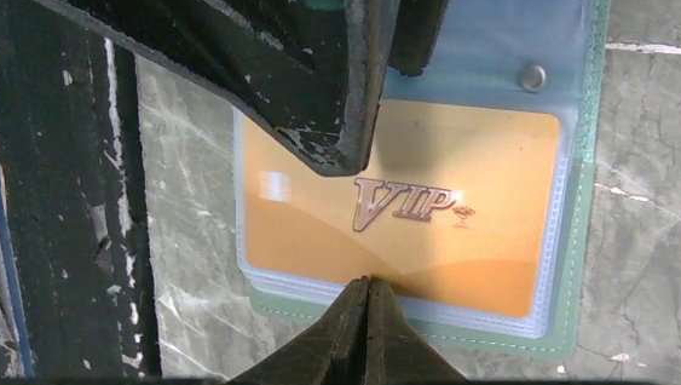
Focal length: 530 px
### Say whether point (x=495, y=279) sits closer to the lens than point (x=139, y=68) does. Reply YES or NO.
YES

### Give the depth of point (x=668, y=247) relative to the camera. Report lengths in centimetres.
13.0

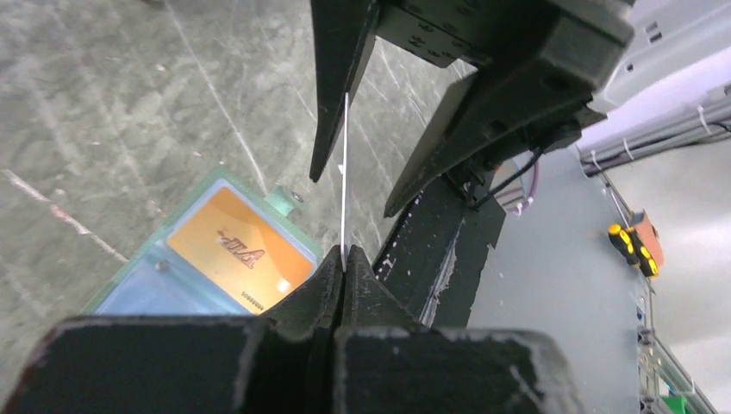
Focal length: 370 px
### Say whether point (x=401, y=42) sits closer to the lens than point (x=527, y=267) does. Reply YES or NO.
YES

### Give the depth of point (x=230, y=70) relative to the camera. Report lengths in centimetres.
30.0

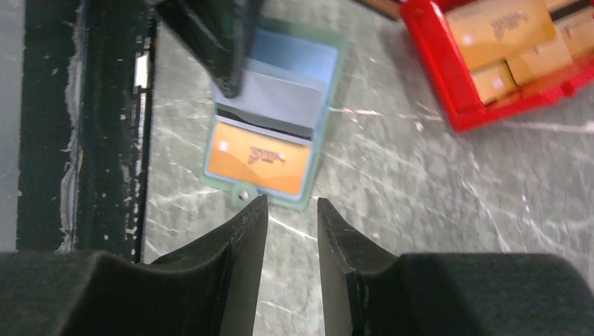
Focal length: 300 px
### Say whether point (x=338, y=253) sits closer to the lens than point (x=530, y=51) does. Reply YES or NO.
YES

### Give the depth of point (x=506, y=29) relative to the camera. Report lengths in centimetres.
26.2

